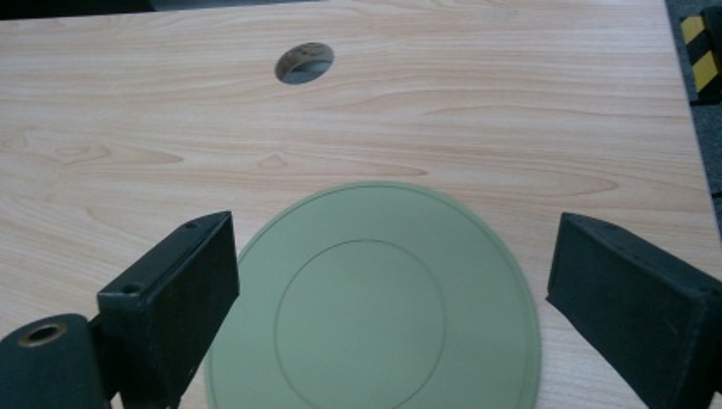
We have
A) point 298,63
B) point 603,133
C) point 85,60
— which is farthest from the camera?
point 85,60

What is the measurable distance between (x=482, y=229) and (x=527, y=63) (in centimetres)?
12.9

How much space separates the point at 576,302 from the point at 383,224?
0.121 meters

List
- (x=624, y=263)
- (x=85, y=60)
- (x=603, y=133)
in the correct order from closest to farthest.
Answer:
(x=624, y=263)
(x=603, y=133)
(x=85, y=60)

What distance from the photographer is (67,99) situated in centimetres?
34.4

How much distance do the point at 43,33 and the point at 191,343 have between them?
53.8cm

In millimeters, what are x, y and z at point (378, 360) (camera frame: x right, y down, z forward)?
(8, 70, 165)

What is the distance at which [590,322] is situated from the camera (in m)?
0.082

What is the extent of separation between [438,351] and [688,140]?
17.2cm

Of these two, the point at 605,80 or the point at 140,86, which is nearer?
the point at 605,80

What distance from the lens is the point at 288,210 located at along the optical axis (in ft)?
0.714

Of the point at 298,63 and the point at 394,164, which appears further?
the point at 298,63

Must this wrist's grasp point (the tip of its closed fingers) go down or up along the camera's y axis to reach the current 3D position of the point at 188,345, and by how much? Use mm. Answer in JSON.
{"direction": "down", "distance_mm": 21}

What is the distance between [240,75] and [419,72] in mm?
148

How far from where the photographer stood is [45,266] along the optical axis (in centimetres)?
24.3

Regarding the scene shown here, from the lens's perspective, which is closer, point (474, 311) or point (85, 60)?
point (474, 311)

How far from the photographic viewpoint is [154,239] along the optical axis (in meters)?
0.235

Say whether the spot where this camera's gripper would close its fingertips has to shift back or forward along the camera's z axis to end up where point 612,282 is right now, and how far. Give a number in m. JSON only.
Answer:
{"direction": "back", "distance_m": 0.037}

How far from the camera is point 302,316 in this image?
7.20 inches

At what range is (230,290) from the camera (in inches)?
3.54

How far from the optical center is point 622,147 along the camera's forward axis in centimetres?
19.9

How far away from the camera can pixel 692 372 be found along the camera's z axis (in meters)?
0.062

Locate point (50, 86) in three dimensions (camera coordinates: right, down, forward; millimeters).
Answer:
(-306, -117, 363)

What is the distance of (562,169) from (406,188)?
85mm

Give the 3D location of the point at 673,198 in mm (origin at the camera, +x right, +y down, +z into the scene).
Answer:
(153, -3, 180)

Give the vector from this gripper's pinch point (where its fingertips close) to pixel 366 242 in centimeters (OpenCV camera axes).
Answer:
(-0.5, 1.4, 8.4)

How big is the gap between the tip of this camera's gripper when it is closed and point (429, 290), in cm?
7.7
